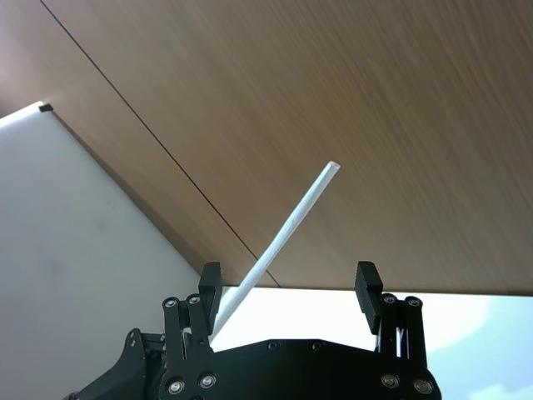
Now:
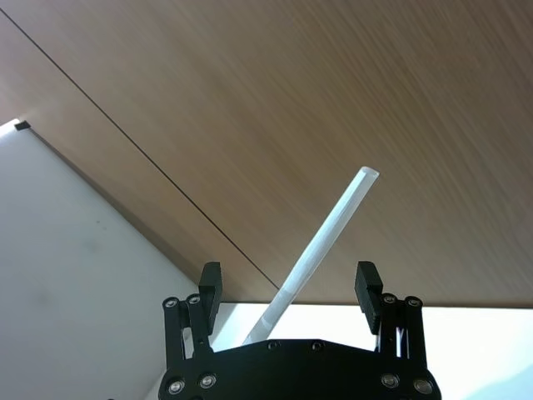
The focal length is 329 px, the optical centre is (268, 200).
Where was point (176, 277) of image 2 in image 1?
[174, 259]
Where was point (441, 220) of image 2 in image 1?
[406, 215]
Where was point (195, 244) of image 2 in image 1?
[196, 228]
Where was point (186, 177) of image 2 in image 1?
[195, 166]
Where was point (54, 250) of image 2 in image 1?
[66, 224]
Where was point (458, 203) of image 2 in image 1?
[419, 202]
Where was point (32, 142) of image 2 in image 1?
[53, 124]
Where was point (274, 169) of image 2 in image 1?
[273, 164]
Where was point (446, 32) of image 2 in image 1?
[410, 68]
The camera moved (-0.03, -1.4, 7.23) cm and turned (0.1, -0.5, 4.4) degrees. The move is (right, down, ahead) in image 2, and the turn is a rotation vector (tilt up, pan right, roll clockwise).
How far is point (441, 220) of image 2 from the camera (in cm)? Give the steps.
Same point in image 1: (406, 215)
Lens distortion: small
Corrected for the turn = (406, 215) rotated by (-0.1, 0.5, -4.4) degrees = (410, 205)
Shift in x = 410 - 441 = -31 px
Pixels from centre = 410 - 268 = 142 px
Depth = (focal length × move right - pixels from centre × move ahead) / shift = (329 × (-0.03) - 142 × 7.23) / (-31) = (-9.87 - 1026.66) / (-31) = -1036.53 / (-31) = 33.4 cm
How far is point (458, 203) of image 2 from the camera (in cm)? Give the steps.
Same point in image 1: (419, 202)
Lens distortion: small
Corrected for the turn = (419, 202) rotated by (-0.1, 0.5, -4.4) degrees = (422, 191)
Shift in x = 422 - 458 = -36 px
Pixels from centre = 422 - 268 = 154 px
Depth = (focal length × move right - pixels from centre × move ahead) / shift = (329 × (-0.03) - 154 × 7.23) / (-36) = (-9.87 - 1113.42) / (-36) = -1123.29 / (-36) = 31.2 cm
